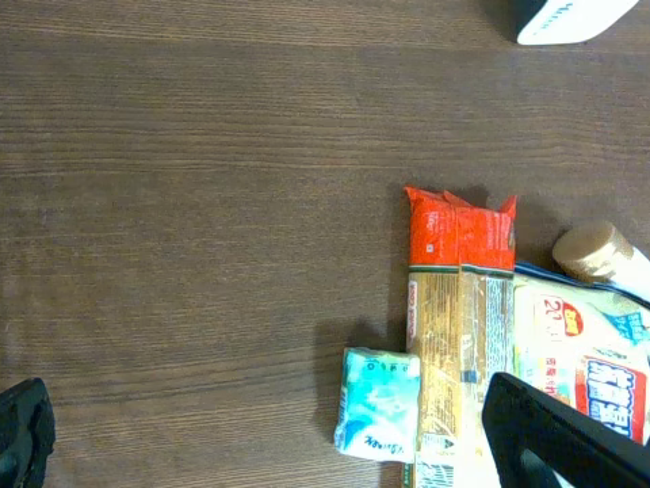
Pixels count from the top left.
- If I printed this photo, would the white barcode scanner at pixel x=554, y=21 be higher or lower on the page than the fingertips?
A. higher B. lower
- A
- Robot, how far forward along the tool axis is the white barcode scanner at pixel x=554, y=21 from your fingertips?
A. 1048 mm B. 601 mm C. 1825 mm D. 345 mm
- D
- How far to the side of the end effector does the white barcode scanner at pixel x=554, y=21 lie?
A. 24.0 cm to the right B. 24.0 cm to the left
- A
